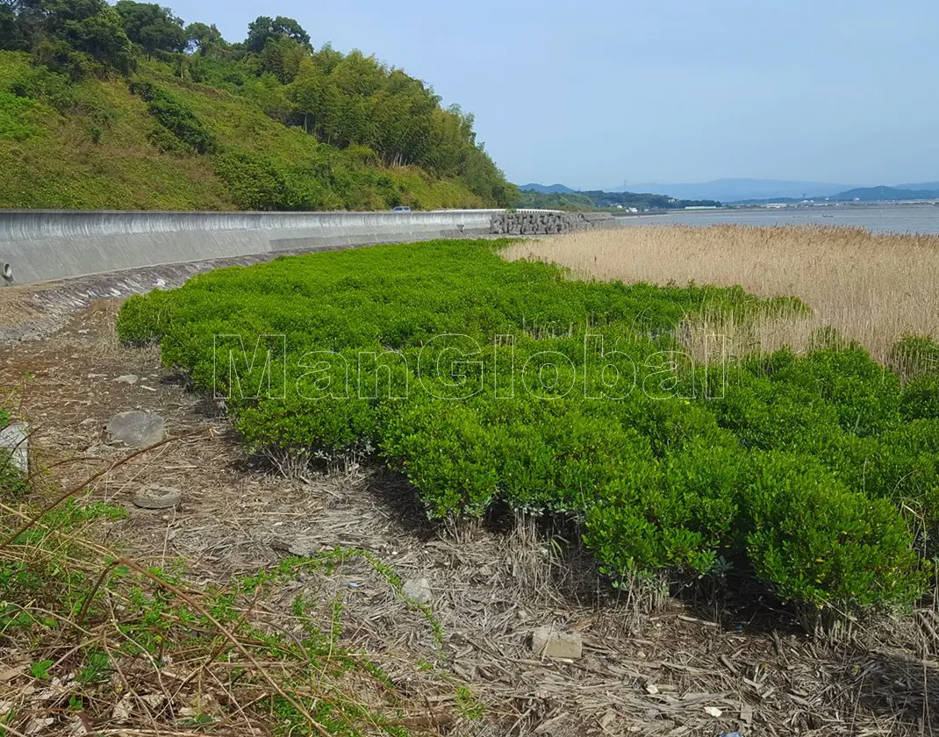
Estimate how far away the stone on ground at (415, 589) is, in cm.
374.2
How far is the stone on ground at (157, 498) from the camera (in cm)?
464.5
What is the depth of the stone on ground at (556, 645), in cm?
331.6
